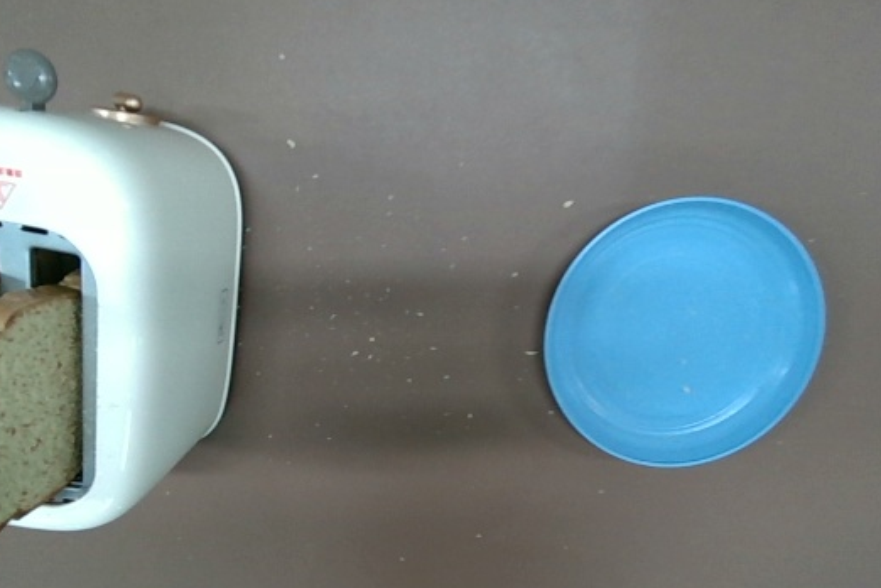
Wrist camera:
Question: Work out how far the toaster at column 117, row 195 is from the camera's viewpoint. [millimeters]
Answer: Roughly 309 mm.

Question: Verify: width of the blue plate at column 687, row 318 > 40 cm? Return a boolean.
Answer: False

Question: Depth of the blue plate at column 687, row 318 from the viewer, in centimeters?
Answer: Roughly 48.0 cm.

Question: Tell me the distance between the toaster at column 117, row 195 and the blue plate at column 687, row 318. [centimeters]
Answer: Roughly 37.9 cm.

